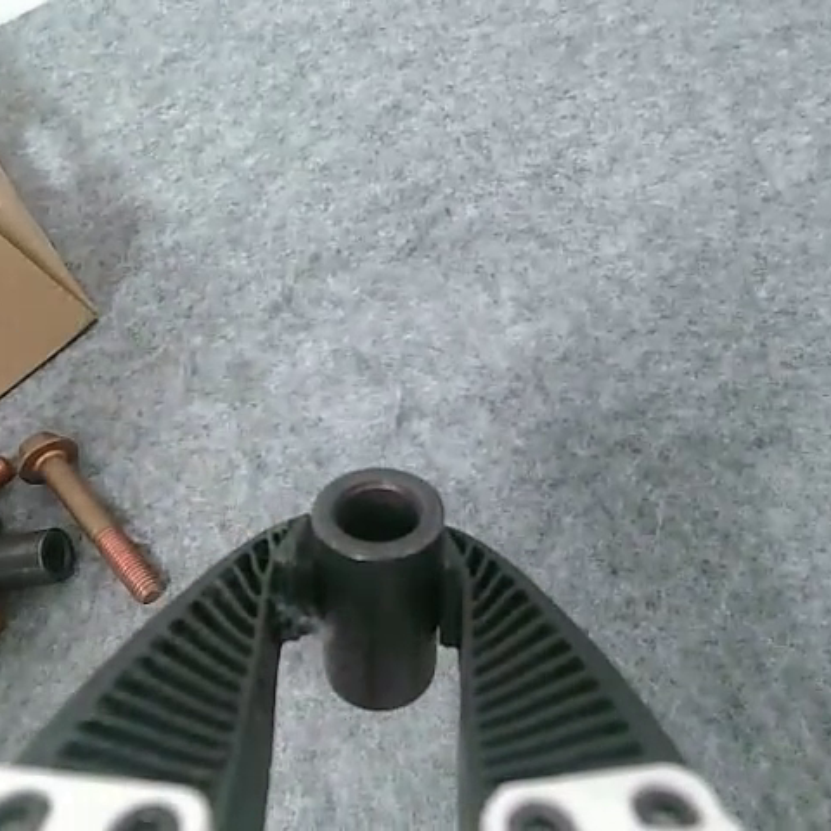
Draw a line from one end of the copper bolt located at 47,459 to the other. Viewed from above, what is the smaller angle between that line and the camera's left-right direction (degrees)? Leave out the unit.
42

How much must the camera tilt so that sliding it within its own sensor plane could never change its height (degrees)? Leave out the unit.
29

